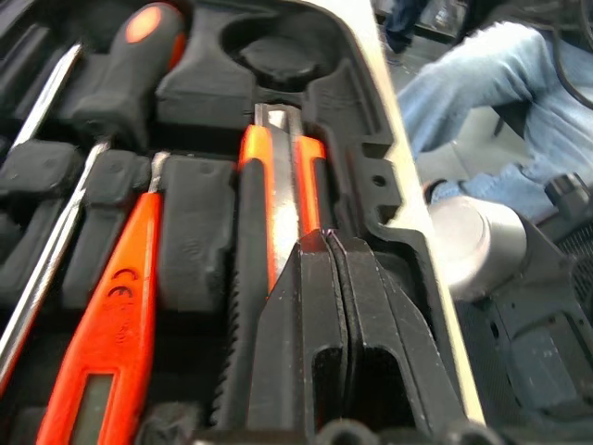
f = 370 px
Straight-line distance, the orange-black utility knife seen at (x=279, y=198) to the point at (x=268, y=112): 4.0 cm.
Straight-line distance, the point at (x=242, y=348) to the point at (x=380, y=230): 5.0 cm.
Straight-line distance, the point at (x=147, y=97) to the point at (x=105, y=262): 6.3 cm.
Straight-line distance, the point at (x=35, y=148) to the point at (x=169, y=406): 7.9 cm.
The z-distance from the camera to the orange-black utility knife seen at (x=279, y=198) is 11.4 cm.
